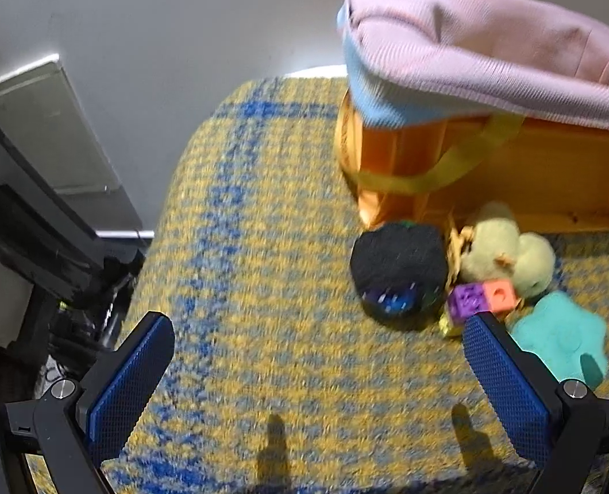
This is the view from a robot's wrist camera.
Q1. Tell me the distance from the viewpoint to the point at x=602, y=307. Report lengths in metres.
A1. 0.196m

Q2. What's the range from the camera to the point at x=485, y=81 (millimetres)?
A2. 139mm

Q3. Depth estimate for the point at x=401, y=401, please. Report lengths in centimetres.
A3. 18.9cm

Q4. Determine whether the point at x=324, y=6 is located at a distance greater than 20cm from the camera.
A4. yes

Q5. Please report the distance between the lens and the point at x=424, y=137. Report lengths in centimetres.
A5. 18.2cm

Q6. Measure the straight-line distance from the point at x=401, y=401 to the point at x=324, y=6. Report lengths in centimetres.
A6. 42.1cm

